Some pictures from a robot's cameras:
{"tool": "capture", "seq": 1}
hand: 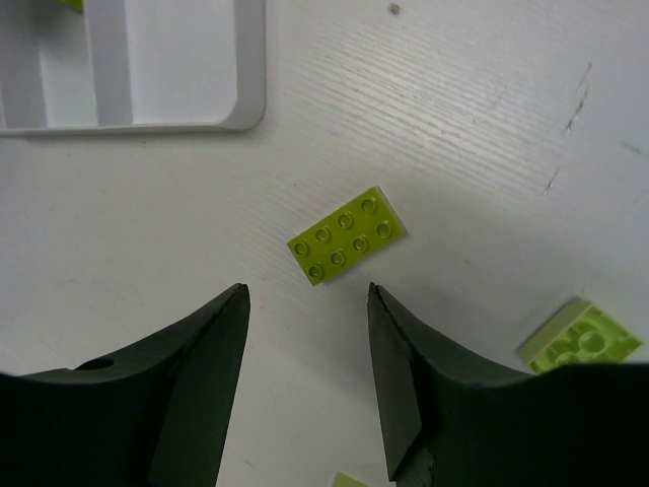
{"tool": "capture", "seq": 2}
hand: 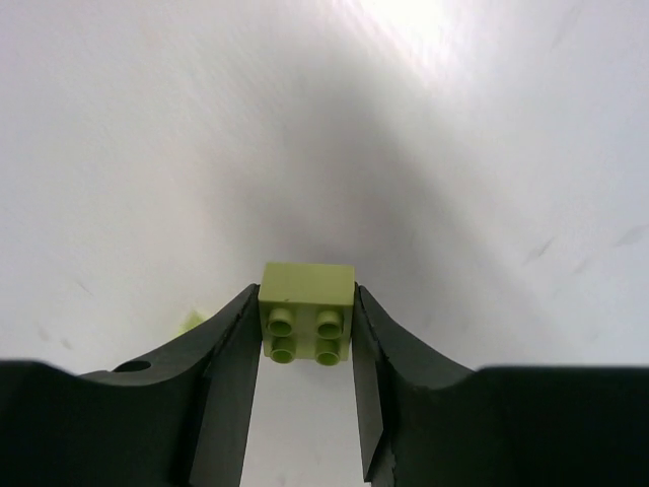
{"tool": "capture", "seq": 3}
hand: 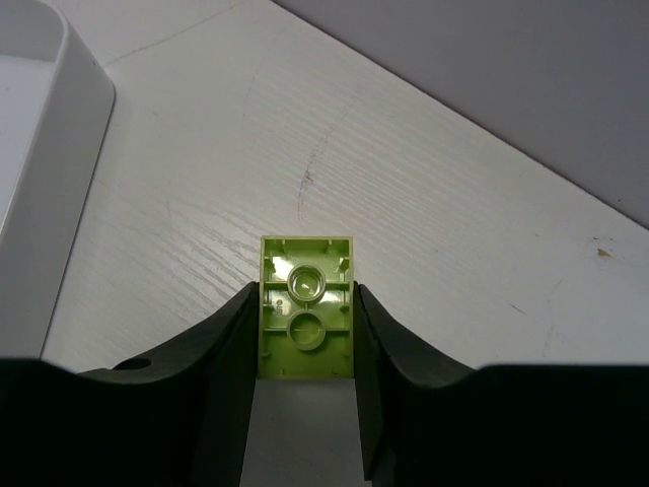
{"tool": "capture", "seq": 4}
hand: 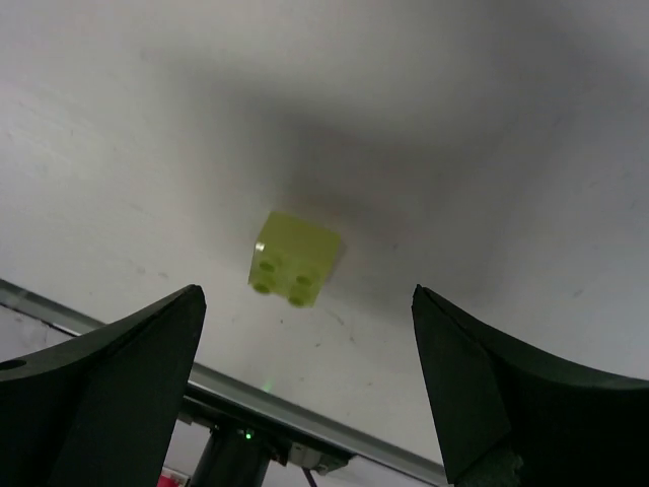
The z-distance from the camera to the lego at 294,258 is 16.0 cm.
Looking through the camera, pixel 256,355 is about 27.9 cm away.
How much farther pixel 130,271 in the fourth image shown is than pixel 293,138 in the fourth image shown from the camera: 9.8 cm.
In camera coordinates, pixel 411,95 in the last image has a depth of 11.8 cm.
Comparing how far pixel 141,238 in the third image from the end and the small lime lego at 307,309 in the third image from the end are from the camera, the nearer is the small lime lego at 307,309 in the third image from the end.
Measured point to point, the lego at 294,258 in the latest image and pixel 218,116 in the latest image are 6.0 cm apart.
